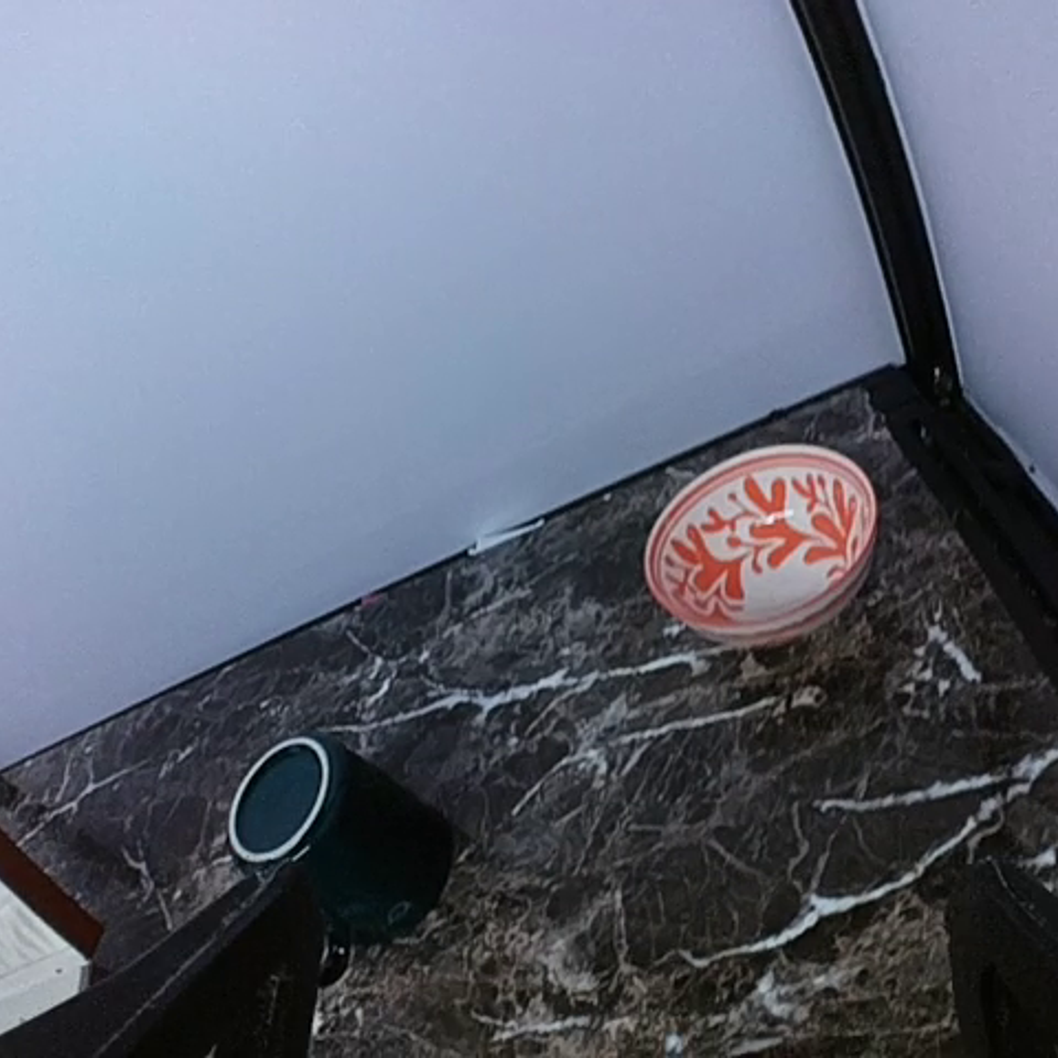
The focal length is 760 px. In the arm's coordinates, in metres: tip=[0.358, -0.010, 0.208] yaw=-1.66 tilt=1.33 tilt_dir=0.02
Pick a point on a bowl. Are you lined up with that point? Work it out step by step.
Bowl: at (757, 552)
Where the gripper would land if lowered straight down: below the image
Error right in the image ≈ -0.008 m
Error up in the image ≈ 0.252 m
Image right, in the arm's axes = (cos(yaw), sin(yaw)) = (cos(-1.66), sin(-1.66)) = (-0.089, -0.996)
Image up, in the arm's axes = (-sin(yaw), cos(yaw)) = (0.996, -0.089)
Move = error right · image right + error up · image up = -0.008 · (-0.089, -0.996) + 0.252 · (0.996, -0.089) = (0.252, -0.014) m
Target = tip + move = (0.358, -0.010) + (0.252, -0.014) = (0.610, -0.024) m
Length of the move = √(0.252² + (-0.014)²) = 0.252 m
Lined up (within 0.02 m)? 0.252 ≥ 0.02, so no
